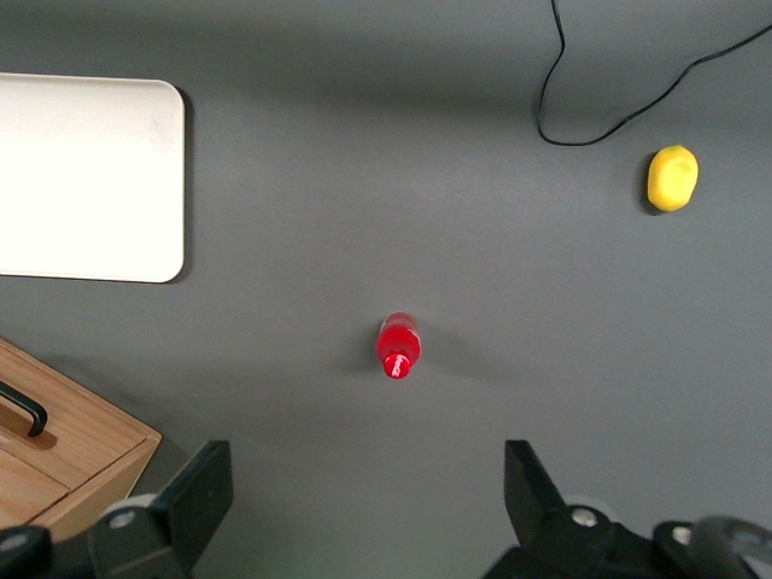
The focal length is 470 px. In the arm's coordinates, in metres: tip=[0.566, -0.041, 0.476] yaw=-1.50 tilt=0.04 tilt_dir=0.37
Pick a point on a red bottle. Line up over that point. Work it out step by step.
Red bottle: pixel (398, 346)
Spot straight below the gripper: (391, 297)
Error right in the picture: about 0.009 m
Error up in the picture: about -0.036 m
Picture right, in the arm's axes = (cos(yaw), sin(yaw)) = (cos(-1.50), sin(-1.50)) = (0.071, -0.997)
Picture up, in the arm's axes = (-sin(yaw), cos(yaw)) = (0.997, 0.071)
Move = error right * picture right + error up * picture up = 0.009 * (0.071, -0.997) + (-0.036) * (0.997, 0.071) = (-0.035, -0.012) m
Goal = tip + move = (0.566, -0.041) + (-0.035, -0.012) = (0.531, -0.053) m
Distance to move = sqrt((-0.035)^2 + (-0.012)^2) = 0.037 m
Lined up already (within 0.02 m)? 0.037 >= 0.02, so no
